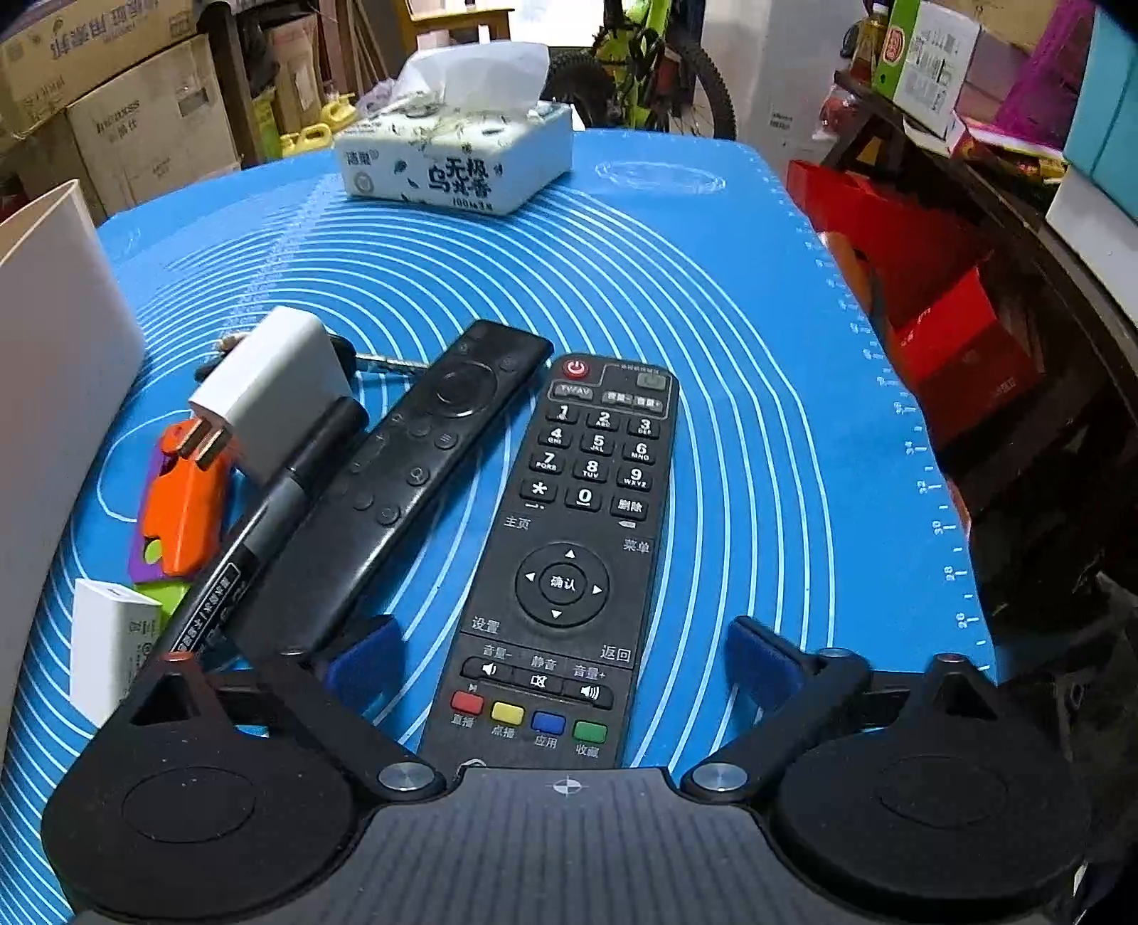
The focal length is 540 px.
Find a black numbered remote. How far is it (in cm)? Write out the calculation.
Pixel: (577, 541)
Edges: (482, 554), (653, 590)
Span in the image = √((653 - 482)² + (590 - 554)²) = 175 px
Actual span ≈ 4.9 cm
Distance from the camera = focal length · actual span / span in the image = 540 · 4.9 / 175 = 15.1 cm
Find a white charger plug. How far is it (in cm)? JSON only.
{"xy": [267, 388], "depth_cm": 15.5}
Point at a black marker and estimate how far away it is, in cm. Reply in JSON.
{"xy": [264, 527], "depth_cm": 15.4}
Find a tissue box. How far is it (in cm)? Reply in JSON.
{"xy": [463, 154], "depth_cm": 24.9}
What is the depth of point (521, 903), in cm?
3.9
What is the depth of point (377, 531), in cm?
16.0
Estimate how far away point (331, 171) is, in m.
0.339
